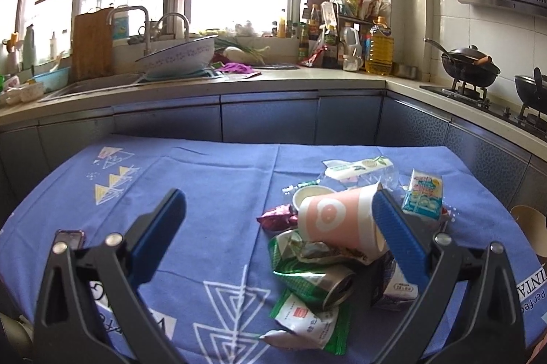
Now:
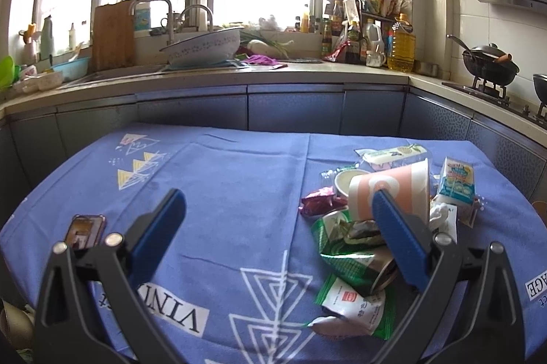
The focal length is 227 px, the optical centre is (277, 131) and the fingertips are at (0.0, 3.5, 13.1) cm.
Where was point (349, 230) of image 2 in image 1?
[301, 249]
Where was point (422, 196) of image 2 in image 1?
[368, 222]
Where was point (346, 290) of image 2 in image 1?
[298, 306]
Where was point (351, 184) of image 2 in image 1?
[301, 205]
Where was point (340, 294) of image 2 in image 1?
[292, 310]
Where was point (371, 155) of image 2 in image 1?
[334, 170]
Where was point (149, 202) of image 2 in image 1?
[123, 217]
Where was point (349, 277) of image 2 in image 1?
[300, 294]
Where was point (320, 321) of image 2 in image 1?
[272, 334]
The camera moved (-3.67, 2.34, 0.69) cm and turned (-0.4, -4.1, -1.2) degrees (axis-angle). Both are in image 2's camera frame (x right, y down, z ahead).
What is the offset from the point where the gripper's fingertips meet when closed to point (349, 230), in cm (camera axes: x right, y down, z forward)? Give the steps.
Match in image 1: (301, 249)
Lens distortion: too large to triangulate
Depth by eye: about 21.2 cm
Right of the camera: about 7.5 cm
Down from the camera: about 10.3 cm
Offset = (right, down, depth) - fingertips = (7.5, 10.3, 21.2) - (0.0, 3.5, 13.1) = (7.5, 6.8, 8.1) cm
Between the fingers? no
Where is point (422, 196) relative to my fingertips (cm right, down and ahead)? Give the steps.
Match in image 1: (368, 222)
Lens distortion: too large to triangulate
Depth by eye: about 16.1 cm
Right of the camera: about 12.6 cm
Down from the camera: about 5.6 cm
Offset = (right, down, depth) - fingertips = (12.6, 5.6, 16.1) - (0.0, 3.5, 13.1) = (12.6, 2.1, 3.0) cm
Between the fingers? no
